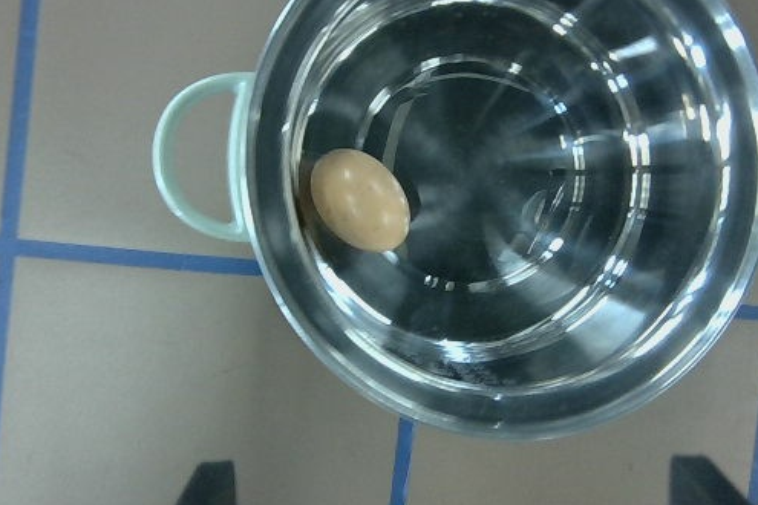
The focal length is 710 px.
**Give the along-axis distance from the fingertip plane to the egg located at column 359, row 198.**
19.4 cm

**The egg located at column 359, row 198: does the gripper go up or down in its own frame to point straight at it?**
up

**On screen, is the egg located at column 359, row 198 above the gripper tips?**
yes

